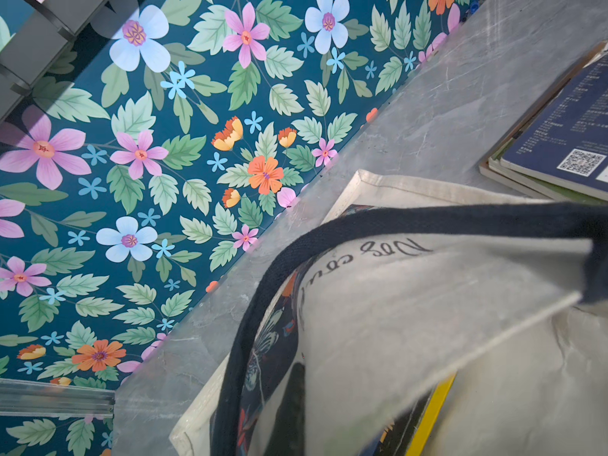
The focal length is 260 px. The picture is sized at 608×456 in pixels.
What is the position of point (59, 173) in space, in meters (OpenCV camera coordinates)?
(-0.355, -0.075, 0.383)

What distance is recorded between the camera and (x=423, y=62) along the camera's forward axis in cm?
54.0

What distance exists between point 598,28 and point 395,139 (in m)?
0.298

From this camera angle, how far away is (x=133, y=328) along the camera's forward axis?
55.1 cm

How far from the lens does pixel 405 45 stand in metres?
0.509

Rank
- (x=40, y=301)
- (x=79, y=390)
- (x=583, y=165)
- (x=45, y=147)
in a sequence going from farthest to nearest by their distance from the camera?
(x=79, y=390)
(x=40, y=301)
(x=45, y=147)
(x=583, y=165)

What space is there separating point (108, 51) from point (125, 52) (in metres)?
0.020

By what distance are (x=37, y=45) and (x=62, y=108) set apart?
0.267 feet

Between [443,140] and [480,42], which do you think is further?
[480,42]

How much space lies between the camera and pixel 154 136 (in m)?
0.411

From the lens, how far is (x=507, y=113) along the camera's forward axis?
1.215ft

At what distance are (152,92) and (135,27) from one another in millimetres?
73

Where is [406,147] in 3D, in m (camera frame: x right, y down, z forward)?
(0.182, -0.134, 0.448)

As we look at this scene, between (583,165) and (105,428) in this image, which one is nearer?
(583,165)

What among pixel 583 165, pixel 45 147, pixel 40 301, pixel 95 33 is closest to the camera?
pixel 583 165

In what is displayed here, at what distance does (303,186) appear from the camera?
560 millimetres

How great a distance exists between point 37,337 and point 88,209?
10.24 inches

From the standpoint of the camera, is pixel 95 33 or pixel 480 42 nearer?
pixel 95 33

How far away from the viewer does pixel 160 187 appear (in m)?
0.449

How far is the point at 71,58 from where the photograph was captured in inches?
13.22

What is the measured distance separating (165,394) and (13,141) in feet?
1.446

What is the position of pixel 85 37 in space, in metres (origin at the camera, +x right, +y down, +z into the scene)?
(-0.274, -0.226, 0.332)

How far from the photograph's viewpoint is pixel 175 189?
459mm
